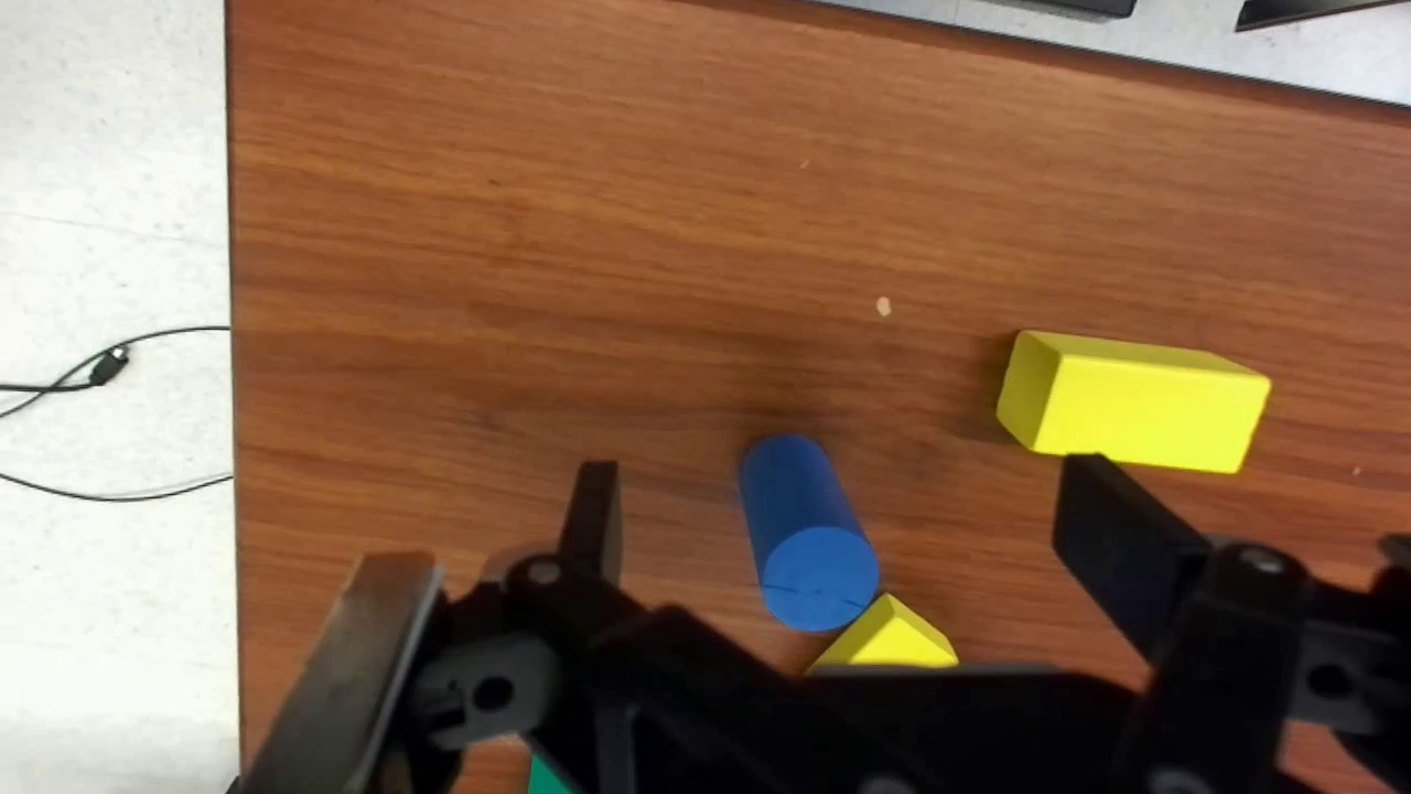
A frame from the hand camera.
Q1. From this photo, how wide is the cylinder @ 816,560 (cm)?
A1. 2.9 cm

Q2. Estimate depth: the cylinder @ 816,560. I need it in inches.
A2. 8.1 in

